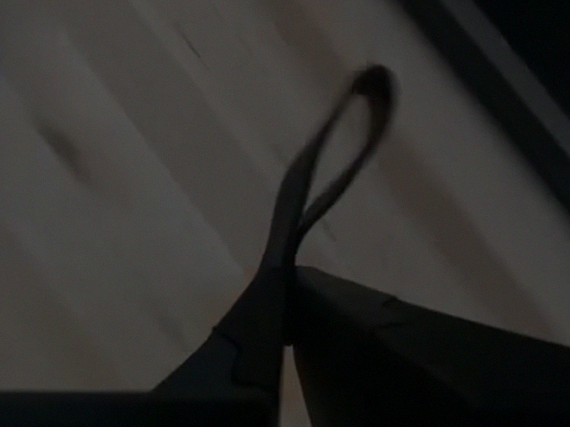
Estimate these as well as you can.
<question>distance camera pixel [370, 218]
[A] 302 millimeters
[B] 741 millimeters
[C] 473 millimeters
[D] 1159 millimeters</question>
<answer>A</answer>
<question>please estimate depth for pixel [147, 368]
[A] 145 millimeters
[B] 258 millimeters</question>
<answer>B</answer>
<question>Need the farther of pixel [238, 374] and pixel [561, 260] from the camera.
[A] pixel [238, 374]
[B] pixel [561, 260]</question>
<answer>B</answer>
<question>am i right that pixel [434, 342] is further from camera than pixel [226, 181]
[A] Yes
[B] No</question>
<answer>B</answer>
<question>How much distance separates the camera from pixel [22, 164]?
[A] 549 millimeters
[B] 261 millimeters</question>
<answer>B</answer>
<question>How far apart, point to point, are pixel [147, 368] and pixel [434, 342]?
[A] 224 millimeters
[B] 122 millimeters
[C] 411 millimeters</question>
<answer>A</answer>
